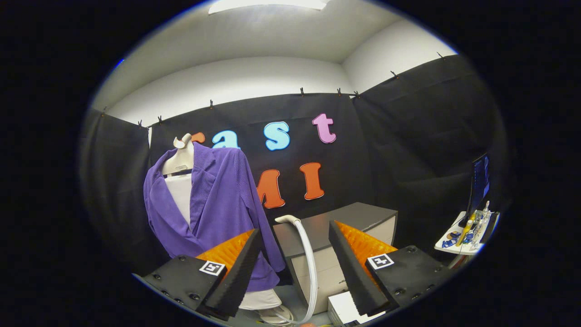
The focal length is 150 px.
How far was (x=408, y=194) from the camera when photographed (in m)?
0.99

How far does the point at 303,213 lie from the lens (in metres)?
1.16

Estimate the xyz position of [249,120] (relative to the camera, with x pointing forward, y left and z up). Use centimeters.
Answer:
(111.2, 36.7, 45.8)

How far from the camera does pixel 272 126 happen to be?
1150 millimetres

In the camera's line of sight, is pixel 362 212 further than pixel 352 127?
No

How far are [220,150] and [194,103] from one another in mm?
1233

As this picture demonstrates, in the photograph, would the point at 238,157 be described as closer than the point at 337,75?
Yes

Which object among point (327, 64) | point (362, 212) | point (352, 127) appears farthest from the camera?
point (327, 64)

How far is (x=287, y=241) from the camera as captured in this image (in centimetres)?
53.5

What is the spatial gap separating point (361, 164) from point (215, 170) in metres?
1.25

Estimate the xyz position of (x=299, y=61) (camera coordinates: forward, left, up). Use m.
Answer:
(1.539, -0.074, 1.746)

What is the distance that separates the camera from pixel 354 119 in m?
1.34

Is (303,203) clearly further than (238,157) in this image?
Yes

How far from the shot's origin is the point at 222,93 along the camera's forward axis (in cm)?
120.3

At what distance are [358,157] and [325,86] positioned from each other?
1123 mm

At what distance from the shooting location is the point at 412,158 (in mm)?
951

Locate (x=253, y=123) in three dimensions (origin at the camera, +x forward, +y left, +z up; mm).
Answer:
(1116, 335, 425)

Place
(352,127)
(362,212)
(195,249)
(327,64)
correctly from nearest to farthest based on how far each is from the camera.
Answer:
(195,249), (362,212), (352,127), (327,64)

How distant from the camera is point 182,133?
38.45 inches

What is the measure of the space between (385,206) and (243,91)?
6.317 ft

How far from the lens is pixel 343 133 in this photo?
1.31 metres

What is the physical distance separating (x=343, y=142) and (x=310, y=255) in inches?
44.89

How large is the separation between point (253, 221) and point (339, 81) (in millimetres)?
2167
